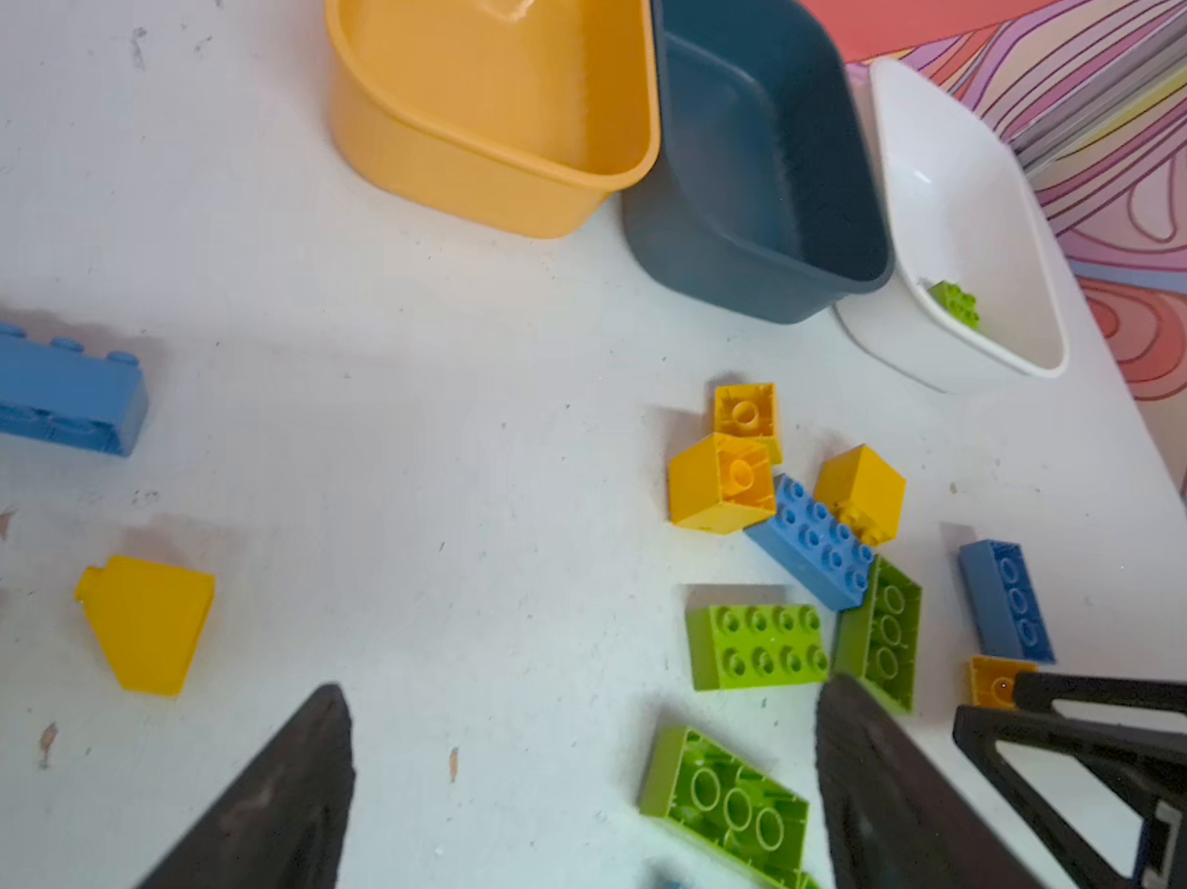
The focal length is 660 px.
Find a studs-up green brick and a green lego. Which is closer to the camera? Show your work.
Studs-up green brick: pixel (703, 790), depth ≈ 25.7 cm
Green lego: pixel (879, 632), depth ≈ 32.8 cm
Comparison: 25.7 < 32.8
Answer: studs-up green brick
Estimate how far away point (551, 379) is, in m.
0.324
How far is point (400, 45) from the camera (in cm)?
36.6
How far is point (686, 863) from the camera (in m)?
0.259
